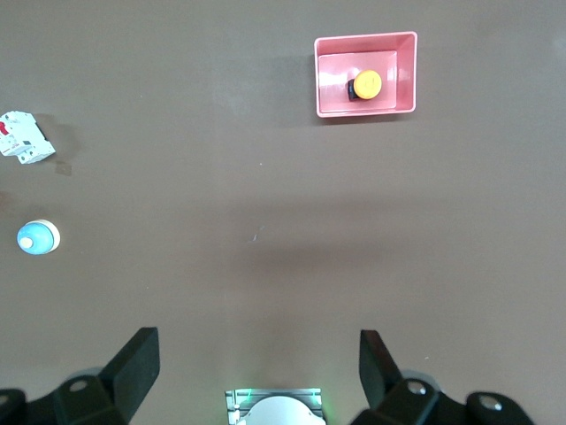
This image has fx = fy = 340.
Query: Quick check: width of the yellow button?
Result: To fit around the yellow button, the fingers should spread 3.9 cm.
Query: What depth would a depth sensor at the camera report for the pink bin?
Result: Looking through the camera, the pink bin is about 54.7 cm away.
Query: Calculate the distance from the yellow button @ column 368, row 80 to the pink bin @ column 386, row 53.
Result: Measured point to point, the yellow button @ column 368, row 80 and the pink bin @ column 386, row 53 are 10.3 cm apart.
Query: Does the pink bin measure less than 36 cm from side to side?
Result: yes
